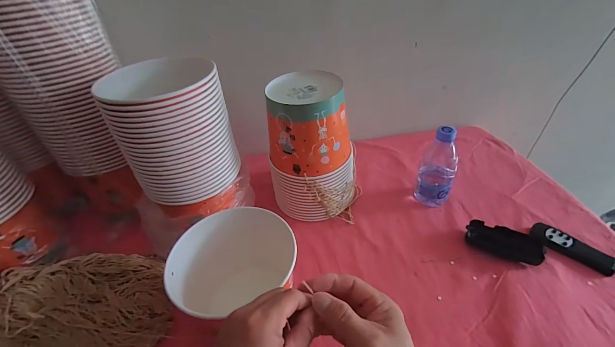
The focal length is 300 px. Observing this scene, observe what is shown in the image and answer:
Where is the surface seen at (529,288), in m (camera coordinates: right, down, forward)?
(0.327, 0.168, 0.442)

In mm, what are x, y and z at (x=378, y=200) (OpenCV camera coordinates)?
(146, 55, 613)

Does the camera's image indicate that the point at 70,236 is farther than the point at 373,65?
No

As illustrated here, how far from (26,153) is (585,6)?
1116 mm

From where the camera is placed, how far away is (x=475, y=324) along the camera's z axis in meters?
0.422

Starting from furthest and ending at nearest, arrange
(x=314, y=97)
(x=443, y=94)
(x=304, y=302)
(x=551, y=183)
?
1. (x=443, y=94)
2. (x=551, y=183)
3. (x=314, y=97)
4. (x=304, y=302)

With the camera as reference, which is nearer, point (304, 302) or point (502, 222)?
point (304, 302)

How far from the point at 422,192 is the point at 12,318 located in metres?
0.658

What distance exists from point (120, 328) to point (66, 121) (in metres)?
0.318

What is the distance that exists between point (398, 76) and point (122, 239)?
2.337 ft

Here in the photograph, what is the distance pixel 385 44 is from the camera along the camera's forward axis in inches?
29.21

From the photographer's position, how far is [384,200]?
61.3 centimetres

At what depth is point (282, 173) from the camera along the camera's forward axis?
0.553 metres

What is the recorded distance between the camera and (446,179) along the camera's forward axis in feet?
1.845

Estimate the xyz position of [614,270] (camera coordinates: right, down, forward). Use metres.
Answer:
(0.462, 0.145, 0.451)

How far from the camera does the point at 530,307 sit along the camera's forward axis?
423 mm

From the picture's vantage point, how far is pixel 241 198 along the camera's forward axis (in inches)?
21.26

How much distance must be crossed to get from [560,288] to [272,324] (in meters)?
0.438

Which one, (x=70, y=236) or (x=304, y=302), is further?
(x=70, y=236)

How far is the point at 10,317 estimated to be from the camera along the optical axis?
0.402m

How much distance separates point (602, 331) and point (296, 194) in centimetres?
46.9

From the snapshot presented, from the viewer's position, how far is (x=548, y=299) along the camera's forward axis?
1.403ft

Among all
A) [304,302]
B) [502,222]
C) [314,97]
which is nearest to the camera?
[304,302]
